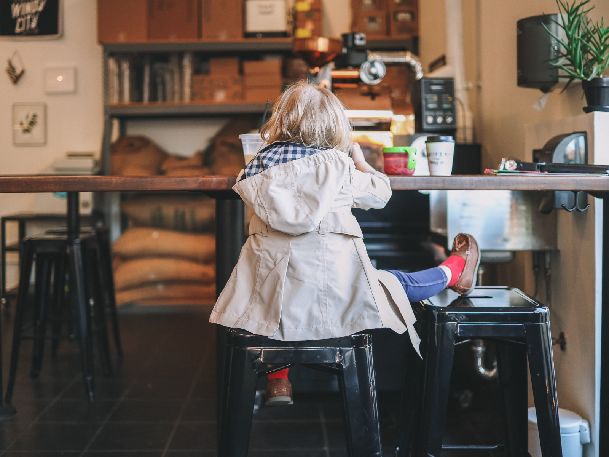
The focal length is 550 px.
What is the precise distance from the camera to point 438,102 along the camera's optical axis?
2.50 metres

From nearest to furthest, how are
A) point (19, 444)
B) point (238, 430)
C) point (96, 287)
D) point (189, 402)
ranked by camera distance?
point (238, 430) < point (19, 444) < point (189, 402) < point (96, 287)

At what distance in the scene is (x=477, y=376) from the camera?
7.76 feet

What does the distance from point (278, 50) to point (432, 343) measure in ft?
11.1

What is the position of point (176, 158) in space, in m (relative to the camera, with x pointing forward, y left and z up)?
(4.19, 0.98, 0.54)

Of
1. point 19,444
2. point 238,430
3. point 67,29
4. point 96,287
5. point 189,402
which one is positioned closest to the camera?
point 238,430

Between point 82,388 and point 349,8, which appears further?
point 349,8

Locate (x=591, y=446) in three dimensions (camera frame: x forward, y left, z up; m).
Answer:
(1.67, -0.87, -0.66)

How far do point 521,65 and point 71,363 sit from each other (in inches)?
96.9

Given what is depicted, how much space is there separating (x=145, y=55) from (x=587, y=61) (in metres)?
3.33

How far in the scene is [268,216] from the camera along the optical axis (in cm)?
123

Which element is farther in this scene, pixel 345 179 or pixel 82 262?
pixel 82 262

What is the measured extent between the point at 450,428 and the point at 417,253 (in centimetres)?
66

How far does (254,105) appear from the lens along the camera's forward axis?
3940 mm

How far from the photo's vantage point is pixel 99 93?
4421 mm

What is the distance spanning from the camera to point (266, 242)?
4.21 feet

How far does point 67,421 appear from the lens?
2063 millimetres

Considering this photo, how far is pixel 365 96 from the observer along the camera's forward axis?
7.80ft

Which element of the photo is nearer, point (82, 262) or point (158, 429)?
point (158, 429)

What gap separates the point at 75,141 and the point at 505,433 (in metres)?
4.00

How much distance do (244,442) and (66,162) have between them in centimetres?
345

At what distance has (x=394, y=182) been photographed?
4.49 feet

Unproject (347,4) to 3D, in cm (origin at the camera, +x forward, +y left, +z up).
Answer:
(444, -35, 181)
